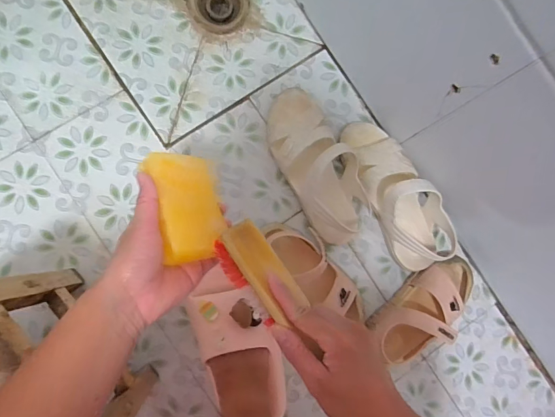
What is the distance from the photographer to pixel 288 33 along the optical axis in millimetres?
630

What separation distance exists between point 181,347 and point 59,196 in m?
0.28

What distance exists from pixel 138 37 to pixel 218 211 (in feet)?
1.26

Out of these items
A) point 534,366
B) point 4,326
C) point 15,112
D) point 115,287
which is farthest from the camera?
point 534,366

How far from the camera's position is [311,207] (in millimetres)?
555

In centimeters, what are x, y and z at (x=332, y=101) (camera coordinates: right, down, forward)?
(9.0, -17.3, 62.1)

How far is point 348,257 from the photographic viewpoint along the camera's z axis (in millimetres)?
599

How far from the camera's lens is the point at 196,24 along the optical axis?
0.62 metres

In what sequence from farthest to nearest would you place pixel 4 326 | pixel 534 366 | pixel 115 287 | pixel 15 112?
1. pixel 534 366
2. pixel 15 112
3. pixel 4 326
4. pixel 115 287

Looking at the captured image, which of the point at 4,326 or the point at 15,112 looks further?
the point at 15,112

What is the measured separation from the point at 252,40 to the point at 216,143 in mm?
184

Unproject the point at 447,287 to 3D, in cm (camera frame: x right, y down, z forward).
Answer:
(25.9, 12.0, 56.7)

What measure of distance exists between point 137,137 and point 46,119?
0.13 m

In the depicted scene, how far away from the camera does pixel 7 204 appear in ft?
1.81

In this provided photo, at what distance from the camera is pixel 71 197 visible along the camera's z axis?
1.830 feet

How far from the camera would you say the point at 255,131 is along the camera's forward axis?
0.60m

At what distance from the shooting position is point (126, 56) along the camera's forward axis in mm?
588

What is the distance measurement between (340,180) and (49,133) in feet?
1.43

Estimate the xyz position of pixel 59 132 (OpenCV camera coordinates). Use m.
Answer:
(-0.320, -0.111, 0.568)

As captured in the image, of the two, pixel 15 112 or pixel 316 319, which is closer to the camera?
pixel 316 319

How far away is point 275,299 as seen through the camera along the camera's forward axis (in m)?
0.33

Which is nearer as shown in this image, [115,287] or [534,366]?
[115,287]

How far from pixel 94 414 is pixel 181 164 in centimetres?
21.3
